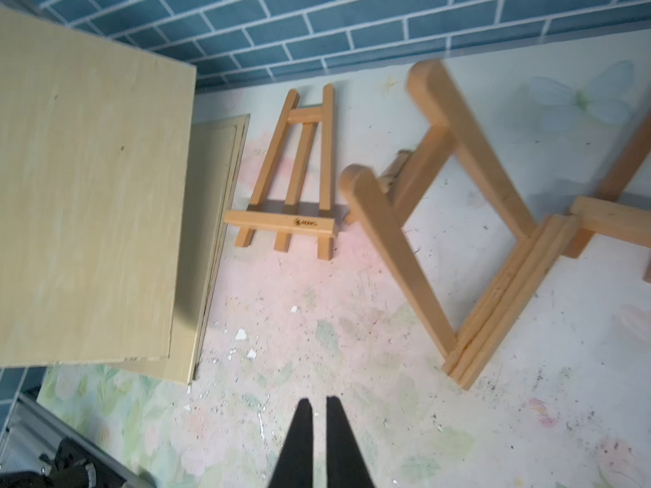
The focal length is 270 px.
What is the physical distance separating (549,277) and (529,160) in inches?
5.61

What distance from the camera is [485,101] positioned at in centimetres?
41.2

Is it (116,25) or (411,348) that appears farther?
(116,25)

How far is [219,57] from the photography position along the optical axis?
57.3 cm

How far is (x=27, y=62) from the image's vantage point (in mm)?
319

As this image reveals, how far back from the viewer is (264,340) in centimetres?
41.8

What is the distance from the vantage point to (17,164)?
0.312m

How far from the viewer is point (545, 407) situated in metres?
0.297

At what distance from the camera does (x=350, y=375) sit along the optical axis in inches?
14.39

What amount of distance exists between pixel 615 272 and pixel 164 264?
553 mm

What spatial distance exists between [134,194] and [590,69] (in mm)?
625

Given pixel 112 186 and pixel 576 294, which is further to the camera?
pixel 112 186

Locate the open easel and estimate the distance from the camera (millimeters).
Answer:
(390, 240), 187 millimeters

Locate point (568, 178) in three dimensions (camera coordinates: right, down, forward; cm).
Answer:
(29.3, -7.4, 35.0)

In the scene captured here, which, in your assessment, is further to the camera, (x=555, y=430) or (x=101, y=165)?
(x=101, y=165)

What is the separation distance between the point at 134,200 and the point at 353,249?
319 millimetres

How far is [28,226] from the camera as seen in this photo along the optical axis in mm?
315

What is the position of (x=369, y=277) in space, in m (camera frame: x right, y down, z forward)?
(0.062, 0.046, 0.394)
